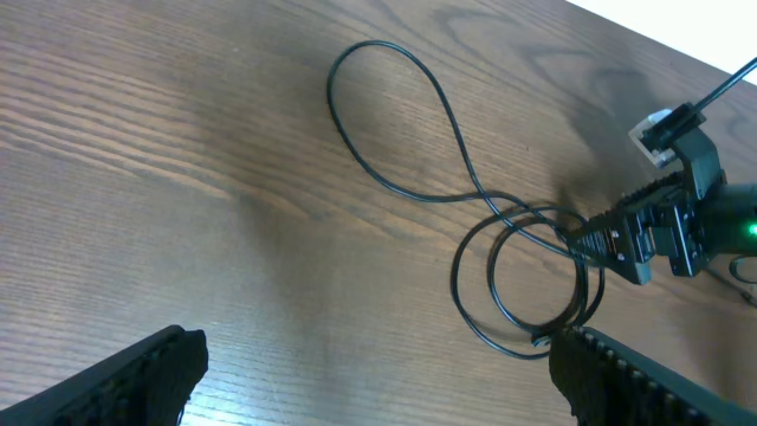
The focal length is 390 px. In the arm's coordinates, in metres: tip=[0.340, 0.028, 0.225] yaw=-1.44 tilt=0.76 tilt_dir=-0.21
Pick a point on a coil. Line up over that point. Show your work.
Coil: pixel (534, 290)
Where the gripper would land: (291, 323)
Gap right in the image ≈ 0.235 m
Gap up in the image ≈ 0.032 m
Image right, in the arm's axes = (cos(yaw), sin(yaw)) = (cos(-1.44), sin(-1.44)) = (0.130, -0.991)
Image up, in the arm's axes = (-sin(yaw), cos(yaw)) = (0.991, 0.130)
Move = gap right × image right + gap up × image up = 0.235 × (0.130, -0.991) + 0.032 × (0.991, 0.130) = (0.062, -0.229) m
New position = tip + move = (0.340, 0.028) + (0.062, -0.229) = (0.402, -0.201) m
Length of the move = √(0.062² + (-0.229)²) = 0.237 m
Already lined up (within 0.02 m)? 0.237 ≥ 0.02, so no
